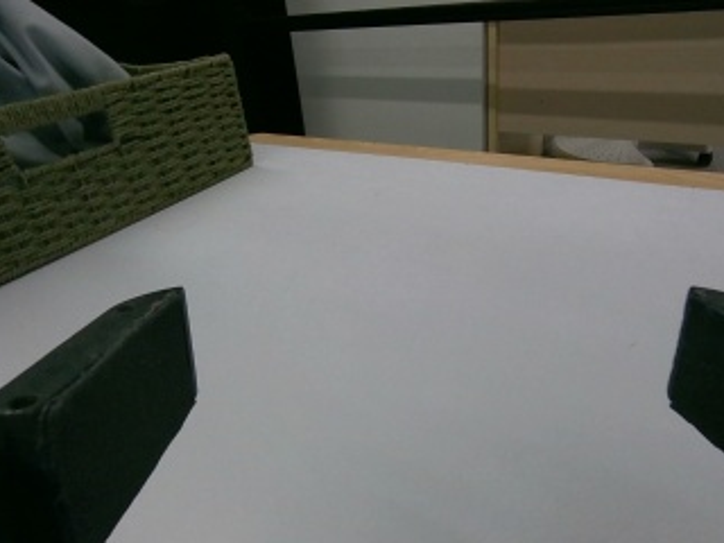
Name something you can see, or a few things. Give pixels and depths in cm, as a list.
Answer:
- basket (78, 193): 41.7 cm

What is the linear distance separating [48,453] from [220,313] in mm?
261

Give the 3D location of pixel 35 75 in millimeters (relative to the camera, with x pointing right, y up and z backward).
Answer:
(-255, 153, -395)

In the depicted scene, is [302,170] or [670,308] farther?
[302,170]

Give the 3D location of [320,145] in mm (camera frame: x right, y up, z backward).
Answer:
(-52, 159, -628)

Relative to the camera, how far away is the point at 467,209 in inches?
15.75

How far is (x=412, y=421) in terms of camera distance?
0.722 ft

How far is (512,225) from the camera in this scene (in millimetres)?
367

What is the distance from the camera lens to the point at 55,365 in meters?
0.068

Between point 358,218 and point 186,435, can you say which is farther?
point 358,218

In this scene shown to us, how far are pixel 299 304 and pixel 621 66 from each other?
1.341 m

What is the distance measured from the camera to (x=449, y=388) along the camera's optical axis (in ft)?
0.770

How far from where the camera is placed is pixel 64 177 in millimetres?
407

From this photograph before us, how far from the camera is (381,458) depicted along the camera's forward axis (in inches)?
8.11

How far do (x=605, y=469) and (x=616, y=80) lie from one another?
140.2 centimetres

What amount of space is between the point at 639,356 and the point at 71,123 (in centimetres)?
44.9

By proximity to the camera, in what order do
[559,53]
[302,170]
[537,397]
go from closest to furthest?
[537,397]
[302,170]
[559,53]

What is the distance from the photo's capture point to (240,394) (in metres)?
0.249
